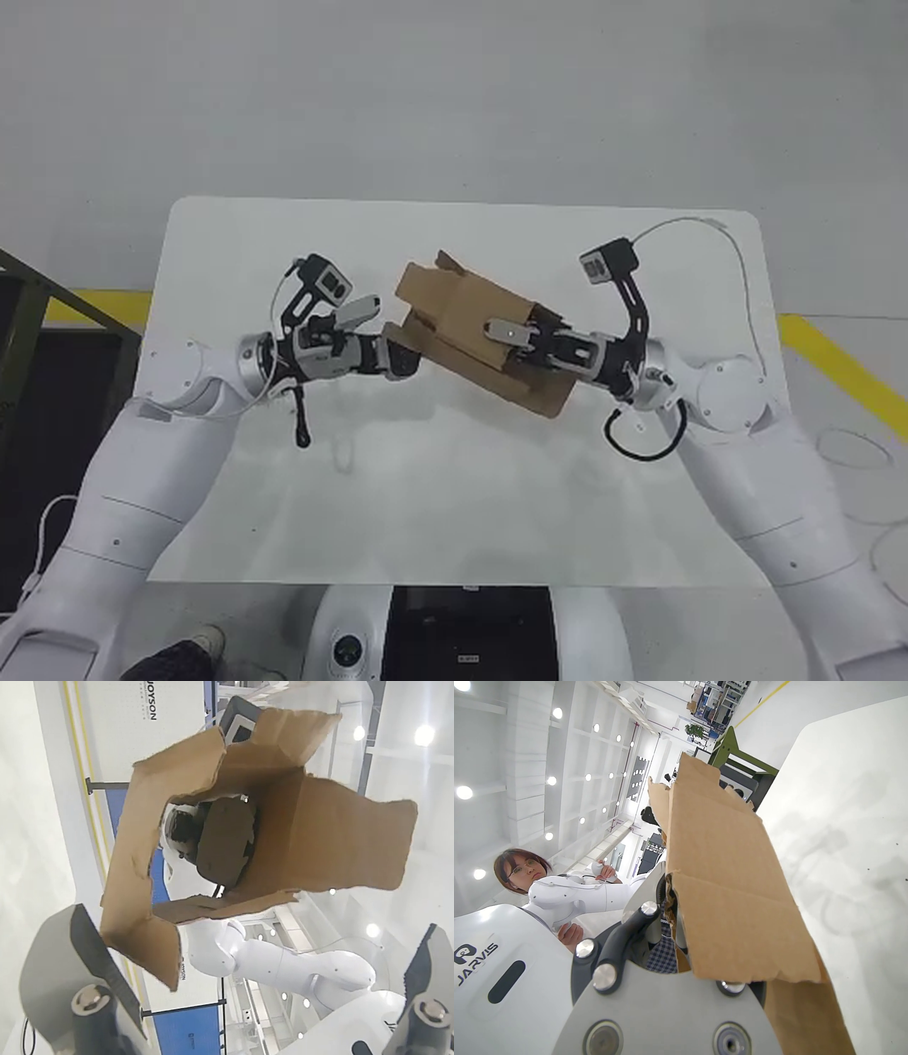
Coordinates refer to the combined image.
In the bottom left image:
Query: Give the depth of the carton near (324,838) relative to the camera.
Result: About 5.5in from the camera.
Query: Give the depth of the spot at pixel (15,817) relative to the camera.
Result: About 18.5in from the camera.
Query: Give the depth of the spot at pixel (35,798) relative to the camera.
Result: About 21.2in from the camera.
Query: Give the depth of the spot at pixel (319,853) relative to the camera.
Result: About 5.6in from the camera.
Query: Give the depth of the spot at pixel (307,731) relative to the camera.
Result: About 5.0in from the camera.
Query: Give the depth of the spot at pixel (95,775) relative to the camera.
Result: About 116.0in from the camera.
